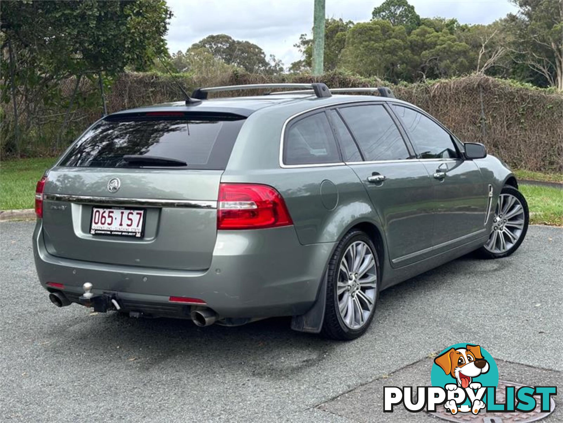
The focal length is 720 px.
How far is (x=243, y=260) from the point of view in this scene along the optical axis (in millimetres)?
4031

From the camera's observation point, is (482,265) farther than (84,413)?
Yes

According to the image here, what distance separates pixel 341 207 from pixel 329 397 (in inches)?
50.6

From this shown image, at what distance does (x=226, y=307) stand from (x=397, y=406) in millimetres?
1090

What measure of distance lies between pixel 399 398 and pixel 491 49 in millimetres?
52641

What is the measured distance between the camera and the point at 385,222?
5078mm

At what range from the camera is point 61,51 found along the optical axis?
15148 millimetres

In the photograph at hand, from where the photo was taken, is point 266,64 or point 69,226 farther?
point 266,64

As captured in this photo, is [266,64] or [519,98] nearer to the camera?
[519,98]

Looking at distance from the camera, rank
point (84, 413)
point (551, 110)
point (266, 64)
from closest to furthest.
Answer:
point (84, 413), point (551, 110), point (266, 64)

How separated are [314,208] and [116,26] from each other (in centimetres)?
1140

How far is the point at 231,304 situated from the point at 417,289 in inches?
99.9

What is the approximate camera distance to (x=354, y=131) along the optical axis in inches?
205

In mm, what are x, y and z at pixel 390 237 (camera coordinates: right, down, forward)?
(787, 190, 5168)

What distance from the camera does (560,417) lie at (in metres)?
3.57

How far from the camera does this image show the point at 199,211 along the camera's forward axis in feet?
13.4

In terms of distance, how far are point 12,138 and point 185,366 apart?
1492 centimetres

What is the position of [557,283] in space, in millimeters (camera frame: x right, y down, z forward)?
(2424, 631, 6301)

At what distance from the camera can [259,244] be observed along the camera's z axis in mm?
4074

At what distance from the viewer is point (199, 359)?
4.52 m

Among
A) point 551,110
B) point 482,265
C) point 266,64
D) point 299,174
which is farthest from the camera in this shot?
point 266,64

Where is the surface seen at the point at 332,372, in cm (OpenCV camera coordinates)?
(30, 95, 422)

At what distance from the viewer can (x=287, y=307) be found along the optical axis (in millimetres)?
4320
